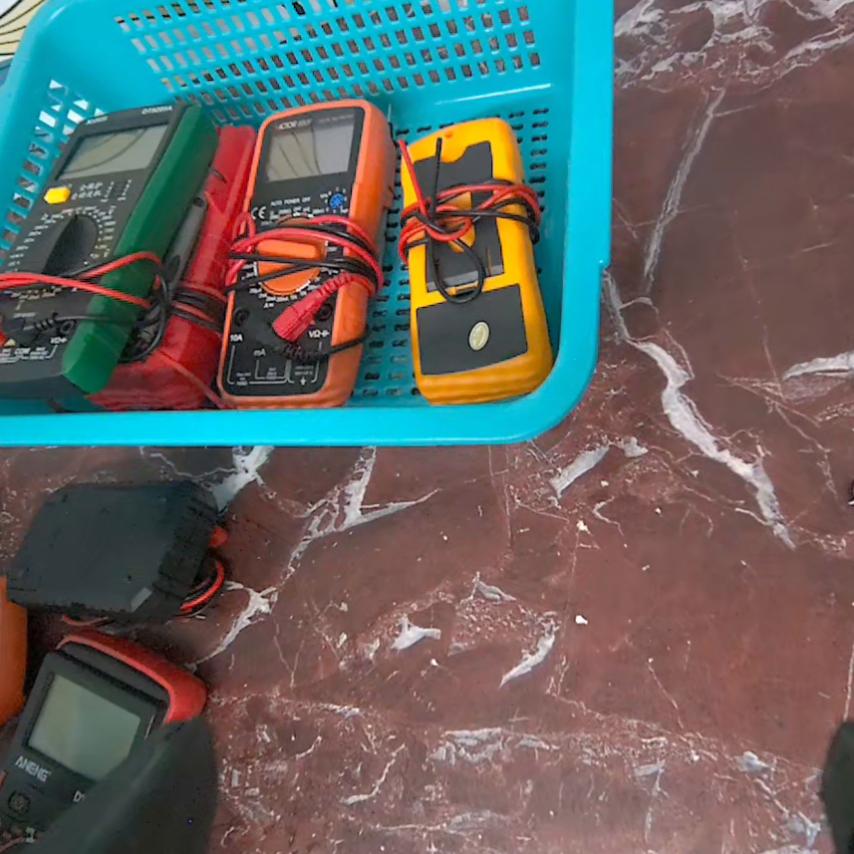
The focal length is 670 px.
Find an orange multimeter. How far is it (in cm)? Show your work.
Pixel: (307, 270)
Opposite edges: (231, 248), (379, 260)
Apparent span = √((379 − 231)² + (260 − 248)²) = 148 px
Actual span ≈ 8.4 cm
Depth = focal length × actual span ÷ apparent span = 670 × 8.4 ÷ 148 = 38.0 cm
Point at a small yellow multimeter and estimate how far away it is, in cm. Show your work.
Pixel: (473, 212)
Opposite edges: (408, 266), (533, 256)
Apparent span = √((533 − 408)² + (266 − 256)²) = 125 px
Actual span ≈ 6.6 cm
Depth = focal length × actual span ÷ apparent span = 670 × 6.6 ÷ 125 = 35.4 cm
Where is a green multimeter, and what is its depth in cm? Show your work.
Pixel: (108, 208)
Opposite edges: (15, 397), (149, 106)
Apparent span = √((149 − 15)² + (397 − 106)²) = 320 px
Actual span ≈ 16.7 cm
Depth = focal length × actual span ÷ apparent span = 670 × 16.7 ÷ 320 = 35.0 cm
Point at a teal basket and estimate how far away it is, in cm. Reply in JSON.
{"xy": [433, 4], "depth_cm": 37.8}
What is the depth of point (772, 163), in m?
0.355
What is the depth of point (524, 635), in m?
0.320
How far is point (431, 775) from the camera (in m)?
0.313
